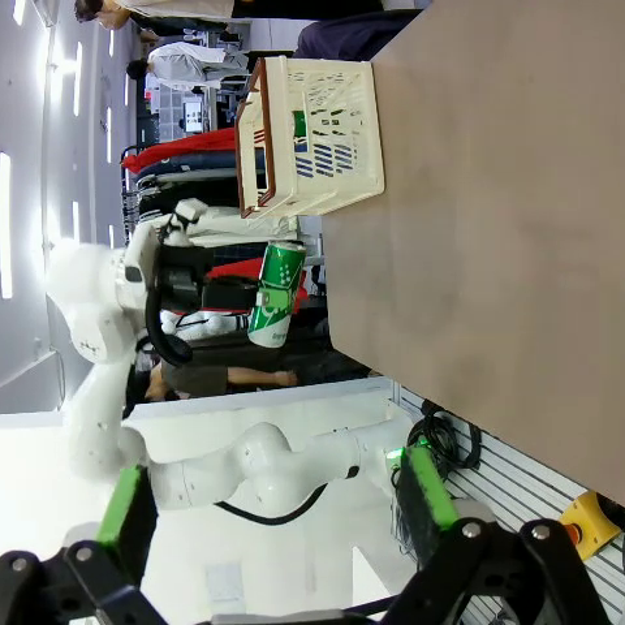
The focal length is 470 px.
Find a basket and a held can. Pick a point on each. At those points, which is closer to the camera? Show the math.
Basket: pixel (318, 138), depth: about 75.2 cm
Held can: pixel (277, 293), depth: about 58.2 cm
Compare the depths: 58.2 < 75.2
Closer: held can
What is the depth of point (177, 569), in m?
1.967
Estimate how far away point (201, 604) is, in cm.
198.8
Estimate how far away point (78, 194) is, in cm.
512.8
